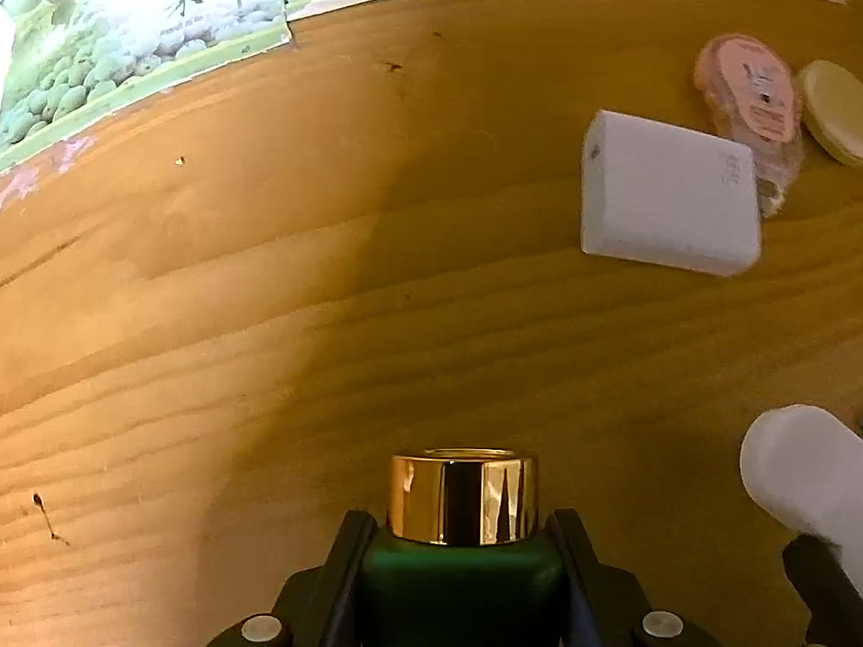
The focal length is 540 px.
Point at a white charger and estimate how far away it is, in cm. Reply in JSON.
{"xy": [666, 194], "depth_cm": 14.7}
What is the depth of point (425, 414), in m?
0.168
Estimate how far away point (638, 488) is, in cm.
17.1
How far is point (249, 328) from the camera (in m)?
0.166
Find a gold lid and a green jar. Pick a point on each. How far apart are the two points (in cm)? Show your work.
Gold lid: pixel (448, 496), depth ~ 9.3 cm
Green jar: pixel (463, 586), depth ~ 8.8 cm
Difference across the image ~ 1.5 cm
Depth difference = 9.3 - 8.8 = 0.5 cm
Total distance = sqrt(difference across the image**2 + depth difference**2) = sqrt(1.5**2 + 0.5**2) = 1.6 cm
